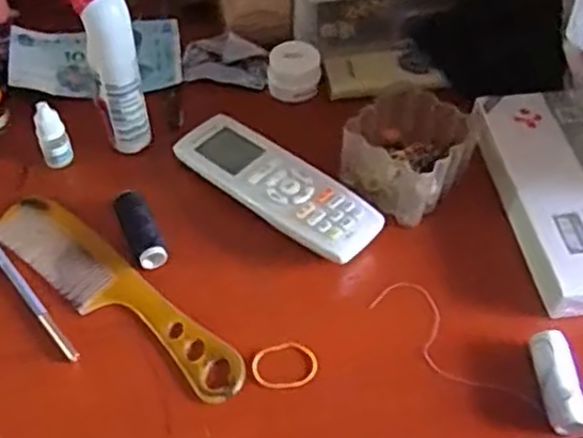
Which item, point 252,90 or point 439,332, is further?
point 252,90

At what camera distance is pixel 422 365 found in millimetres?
424

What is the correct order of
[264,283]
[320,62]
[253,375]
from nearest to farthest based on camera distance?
1. [253,375]
2. [264,283]
3. [320,62]

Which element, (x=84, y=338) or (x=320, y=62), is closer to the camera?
(x=84, y=338)

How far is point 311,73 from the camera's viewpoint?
56.3 centimetres

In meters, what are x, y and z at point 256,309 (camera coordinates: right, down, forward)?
(-0.022, 0.057, 0.443)

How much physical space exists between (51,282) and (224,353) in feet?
0.415

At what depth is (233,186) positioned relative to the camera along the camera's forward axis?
482 millimetres

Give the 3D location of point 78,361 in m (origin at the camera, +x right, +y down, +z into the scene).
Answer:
(-0.128, 0.086, 0.414)

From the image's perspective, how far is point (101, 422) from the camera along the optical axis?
0.387m

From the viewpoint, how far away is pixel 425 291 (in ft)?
1.497

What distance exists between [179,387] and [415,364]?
141mm

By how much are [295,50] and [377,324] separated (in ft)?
0.782

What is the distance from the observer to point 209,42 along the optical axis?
0.596 meters

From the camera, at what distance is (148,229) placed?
1.510ft

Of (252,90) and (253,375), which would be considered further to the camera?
(252,90)

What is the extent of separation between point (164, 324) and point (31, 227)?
4.89 inches

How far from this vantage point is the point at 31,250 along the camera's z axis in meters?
0.464

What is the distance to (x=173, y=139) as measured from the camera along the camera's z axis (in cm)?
53.2

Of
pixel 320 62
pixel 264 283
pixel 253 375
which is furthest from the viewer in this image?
pixel 320 62

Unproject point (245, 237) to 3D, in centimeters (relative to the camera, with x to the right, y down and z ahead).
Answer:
(-3.2, 1.3, 48.0)

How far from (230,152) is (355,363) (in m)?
0.184

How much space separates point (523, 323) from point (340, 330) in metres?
0.111
